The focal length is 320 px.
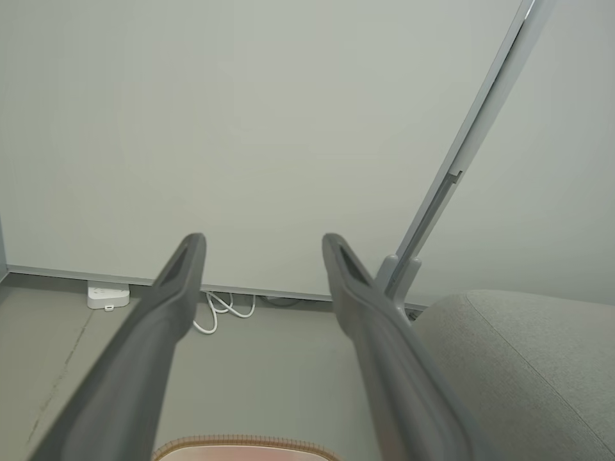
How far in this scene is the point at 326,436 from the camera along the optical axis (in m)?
0.636

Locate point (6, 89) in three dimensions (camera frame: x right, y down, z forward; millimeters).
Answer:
(-525, -246, 468)

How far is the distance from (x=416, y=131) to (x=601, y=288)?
1127mm

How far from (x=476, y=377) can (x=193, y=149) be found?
2.093 ft

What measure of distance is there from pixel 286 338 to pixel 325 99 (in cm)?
58.9

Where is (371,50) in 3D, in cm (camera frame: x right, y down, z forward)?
(12.7, -35.2, 61.1)

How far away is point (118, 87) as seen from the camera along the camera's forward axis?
0.518 meters

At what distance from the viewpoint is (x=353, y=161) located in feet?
2.356

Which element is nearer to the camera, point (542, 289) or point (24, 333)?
point (24, 333)

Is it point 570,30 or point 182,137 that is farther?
point 570,30

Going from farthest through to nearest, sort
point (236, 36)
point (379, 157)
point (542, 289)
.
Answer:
point (542, 289) → point (379, 157) → point (236, 36)

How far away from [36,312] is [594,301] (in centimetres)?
185.8

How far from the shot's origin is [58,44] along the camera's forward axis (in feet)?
1.515

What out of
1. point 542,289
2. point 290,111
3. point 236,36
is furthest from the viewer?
point 542,289

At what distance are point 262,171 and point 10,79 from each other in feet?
1.581

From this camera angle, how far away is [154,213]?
2.141 feet

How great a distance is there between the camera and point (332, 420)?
26.34 inches

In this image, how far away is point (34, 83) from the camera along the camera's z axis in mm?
477

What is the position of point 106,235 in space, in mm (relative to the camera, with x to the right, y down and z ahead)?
(-445, 13, 648)

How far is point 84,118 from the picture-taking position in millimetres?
527

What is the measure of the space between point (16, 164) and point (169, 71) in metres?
0.352

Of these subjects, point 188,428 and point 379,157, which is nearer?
point 188,428

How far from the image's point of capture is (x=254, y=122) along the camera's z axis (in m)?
0.616
